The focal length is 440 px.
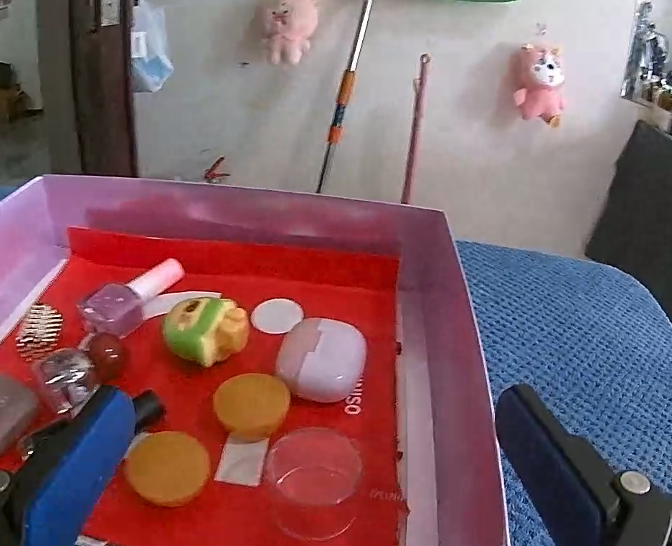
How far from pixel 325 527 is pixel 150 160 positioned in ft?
5.00

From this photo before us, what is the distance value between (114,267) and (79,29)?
1285 mm

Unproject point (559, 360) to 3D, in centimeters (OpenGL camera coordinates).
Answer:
(15.4, -6.1, -27.2)

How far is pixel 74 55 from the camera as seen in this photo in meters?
1.14

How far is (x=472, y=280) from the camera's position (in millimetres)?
345

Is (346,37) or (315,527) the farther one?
(346,37)

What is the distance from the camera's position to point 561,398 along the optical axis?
0.792 feet

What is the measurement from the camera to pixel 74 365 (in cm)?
19.7

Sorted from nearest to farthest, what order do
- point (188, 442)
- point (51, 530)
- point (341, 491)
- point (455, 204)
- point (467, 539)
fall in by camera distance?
point (51, 530) → point (467, 539) → point (341, 491) → point (188, 442) → point (455, 204)

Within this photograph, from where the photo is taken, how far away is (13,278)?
270mm

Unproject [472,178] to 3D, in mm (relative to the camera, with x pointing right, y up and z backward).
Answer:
(442, 301, -1344)

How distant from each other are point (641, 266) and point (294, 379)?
1327mm

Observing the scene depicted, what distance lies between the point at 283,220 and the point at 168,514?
0.20m

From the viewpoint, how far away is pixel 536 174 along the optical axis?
1311 millimetres

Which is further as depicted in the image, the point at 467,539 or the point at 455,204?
the point at 455,204

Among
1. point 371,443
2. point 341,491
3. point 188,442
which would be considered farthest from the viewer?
point 371,443

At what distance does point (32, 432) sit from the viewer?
0.18m

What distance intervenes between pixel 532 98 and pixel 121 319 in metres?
1.24

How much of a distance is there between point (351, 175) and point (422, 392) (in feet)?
3.97

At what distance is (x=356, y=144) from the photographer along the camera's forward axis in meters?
1.32

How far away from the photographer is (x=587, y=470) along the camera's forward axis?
0.229ft

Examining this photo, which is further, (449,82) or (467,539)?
(449,82)

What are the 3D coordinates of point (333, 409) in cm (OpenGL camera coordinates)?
(-0.1, -7.2, -22.4)
